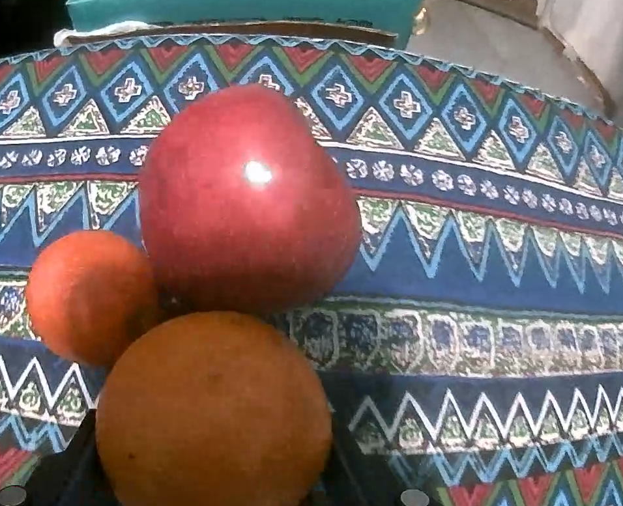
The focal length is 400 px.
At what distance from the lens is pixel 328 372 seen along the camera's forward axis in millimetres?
141

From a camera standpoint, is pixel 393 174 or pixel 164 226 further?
pixel 393 174

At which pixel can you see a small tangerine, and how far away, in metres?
(90, 295), 0.101 metres

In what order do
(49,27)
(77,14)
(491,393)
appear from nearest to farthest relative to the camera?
(491,393) → (77,14) → (49,27)

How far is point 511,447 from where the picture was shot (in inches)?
5.35

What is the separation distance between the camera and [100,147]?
169 millimetres

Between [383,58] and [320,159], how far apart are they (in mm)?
139

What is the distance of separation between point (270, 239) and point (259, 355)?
0.028 m

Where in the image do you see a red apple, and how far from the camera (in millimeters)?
[247, 197], 94 millimeters

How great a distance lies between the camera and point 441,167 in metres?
0.191

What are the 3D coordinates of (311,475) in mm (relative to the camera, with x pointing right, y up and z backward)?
(2, -52, -85)

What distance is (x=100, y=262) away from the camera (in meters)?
0.105

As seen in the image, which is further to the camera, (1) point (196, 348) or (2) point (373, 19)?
(2) point (373, 19)

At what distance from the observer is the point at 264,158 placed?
0.095m

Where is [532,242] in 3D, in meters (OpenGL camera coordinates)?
(0.114, 0.010, -0.185)

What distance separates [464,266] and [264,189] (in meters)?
0.113

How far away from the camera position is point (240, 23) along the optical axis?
0.338 metres

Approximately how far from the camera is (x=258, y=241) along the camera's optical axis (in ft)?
0.317

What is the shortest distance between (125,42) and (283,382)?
7.98 inches
